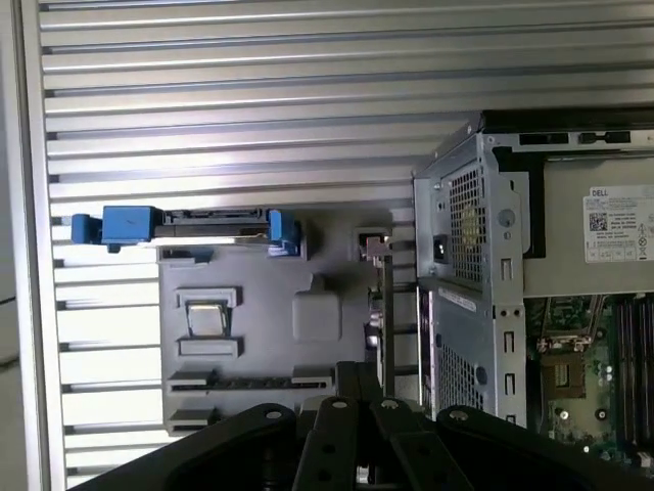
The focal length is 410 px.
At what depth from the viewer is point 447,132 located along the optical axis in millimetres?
380

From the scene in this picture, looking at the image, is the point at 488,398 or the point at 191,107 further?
the point at 191,107

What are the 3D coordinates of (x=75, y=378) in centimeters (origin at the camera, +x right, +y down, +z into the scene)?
(-24.0, 12.2, 37.9)

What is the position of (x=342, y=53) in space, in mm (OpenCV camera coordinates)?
(14, -185, 379)

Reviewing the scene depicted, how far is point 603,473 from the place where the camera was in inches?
3.17

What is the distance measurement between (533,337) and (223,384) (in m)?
0.285

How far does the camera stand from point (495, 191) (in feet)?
0.686

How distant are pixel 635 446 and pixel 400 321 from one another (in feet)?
0.787

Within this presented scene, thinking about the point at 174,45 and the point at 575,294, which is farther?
the point at 174,45

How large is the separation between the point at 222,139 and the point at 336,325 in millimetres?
231

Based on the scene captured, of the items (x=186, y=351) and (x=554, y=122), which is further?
(x=186, y=351)

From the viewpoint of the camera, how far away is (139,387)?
380 millimetres

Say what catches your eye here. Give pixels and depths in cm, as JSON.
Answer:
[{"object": "ram", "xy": [388, 306], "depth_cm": 31.6}]

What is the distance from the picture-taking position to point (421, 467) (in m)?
0.080

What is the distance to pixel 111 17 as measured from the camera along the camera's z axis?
376mm

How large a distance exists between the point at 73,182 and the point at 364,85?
0.289 meters

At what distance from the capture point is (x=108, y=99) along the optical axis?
0.377 metres

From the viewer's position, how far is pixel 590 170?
0.224 meters
